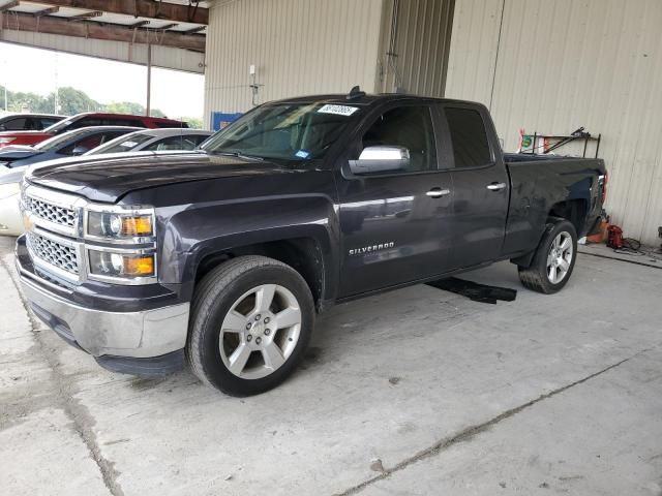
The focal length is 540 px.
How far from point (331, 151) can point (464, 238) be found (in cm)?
144

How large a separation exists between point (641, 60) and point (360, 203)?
7128mm

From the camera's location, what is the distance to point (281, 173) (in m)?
3.20

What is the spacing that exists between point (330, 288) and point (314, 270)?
16 cm

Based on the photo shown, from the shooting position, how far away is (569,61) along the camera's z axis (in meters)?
9.07

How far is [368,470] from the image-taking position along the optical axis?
2.52 meters

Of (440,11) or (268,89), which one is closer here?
(440,11)

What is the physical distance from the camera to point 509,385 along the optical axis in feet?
11.3

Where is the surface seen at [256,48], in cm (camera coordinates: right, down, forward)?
(-236, -630, 1706)

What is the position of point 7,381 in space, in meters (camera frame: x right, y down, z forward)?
(-1.95, 0.81, 3.27)

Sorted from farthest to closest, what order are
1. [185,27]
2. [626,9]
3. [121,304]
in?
[185,27] > [626,9] > [121,304]

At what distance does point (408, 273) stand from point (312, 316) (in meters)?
0.94

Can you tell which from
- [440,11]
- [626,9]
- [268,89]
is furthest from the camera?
[268,89]

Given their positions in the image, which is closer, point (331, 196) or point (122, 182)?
point (122, 182)

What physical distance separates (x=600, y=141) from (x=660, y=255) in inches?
82.2

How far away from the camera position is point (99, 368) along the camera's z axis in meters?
3.46

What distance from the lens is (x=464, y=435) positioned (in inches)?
112

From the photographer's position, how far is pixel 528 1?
9.57 meters

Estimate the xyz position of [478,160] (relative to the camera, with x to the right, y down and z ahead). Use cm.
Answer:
(120, -71, 441)

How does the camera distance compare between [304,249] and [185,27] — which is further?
[185,27]

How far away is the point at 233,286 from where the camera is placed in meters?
2.87

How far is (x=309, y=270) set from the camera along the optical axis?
341 cm

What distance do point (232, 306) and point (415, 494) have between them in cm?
129
